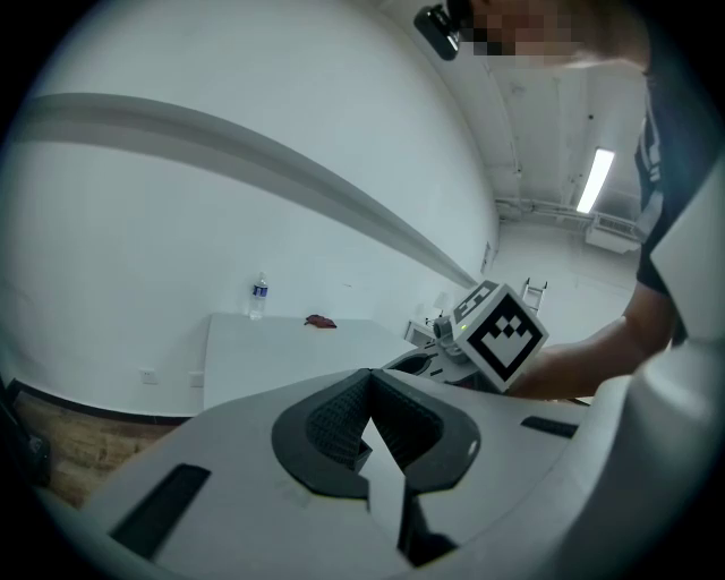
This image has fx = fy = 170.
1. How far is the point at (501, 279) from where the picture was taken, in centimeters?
The camera is 305.6 cm from the point at (501, 279).
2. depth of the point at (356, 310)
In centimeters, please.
115.7 cm.
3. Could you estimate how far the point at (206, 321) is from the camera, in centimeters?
Roughly 59.0 cm from the viewpoint.
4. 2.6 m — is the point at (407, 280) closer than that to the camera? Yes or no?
yes
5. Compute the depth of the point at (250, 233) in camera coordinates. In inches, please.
24.8 in from the camera.
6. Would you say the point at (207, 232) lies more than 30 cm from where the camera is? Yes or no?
yes
